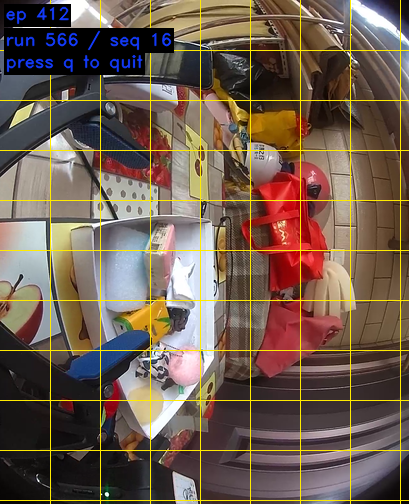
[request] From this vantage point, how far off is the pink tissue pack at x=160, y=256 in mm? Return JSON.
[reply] {"value_mm": 190}
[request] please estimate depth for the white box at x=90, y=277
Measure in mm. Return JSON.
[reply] {"value_mm": 134}
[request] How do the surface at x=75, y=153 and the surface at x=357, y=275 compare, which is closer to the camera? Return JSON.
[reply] {"value": "surface at x=75, y=153"}
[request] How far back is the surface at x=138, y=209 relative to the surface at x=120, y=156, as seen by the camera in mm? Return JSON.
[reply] {"value_mm": 151}
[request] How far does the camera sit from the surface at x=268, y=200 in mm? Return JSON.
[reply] {"value_mm": 595}
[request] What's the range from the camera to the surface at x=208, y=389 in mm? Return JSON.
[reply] {"value_mm": 455}
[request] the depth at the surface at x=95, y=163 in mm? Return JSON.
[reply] {"value_mm": 165}
